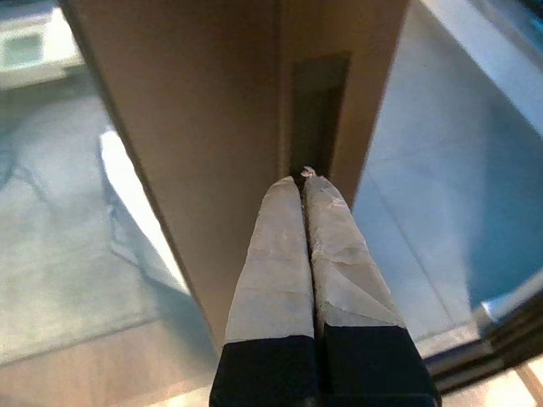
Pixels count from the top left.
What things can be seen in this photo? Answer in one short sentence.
A gripper with wrapped fingers, a brown door panel with a dark recess, a grey rug, a wooden floor and a pale tiled area.

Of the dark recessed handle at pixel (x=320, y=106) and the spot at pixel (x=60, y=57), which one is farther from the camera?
spot at pixel (x=60, y=57)

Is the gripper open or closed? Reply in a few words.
Almost fully closed

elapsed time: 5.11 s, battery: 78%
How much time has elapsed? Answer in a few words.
5.11 s

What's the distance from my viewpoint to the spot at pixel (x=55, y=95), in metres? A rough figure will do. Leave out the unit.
1.6

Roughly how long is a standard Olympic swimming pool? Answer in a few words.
50 metres

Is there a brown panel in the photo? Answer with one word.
Yes

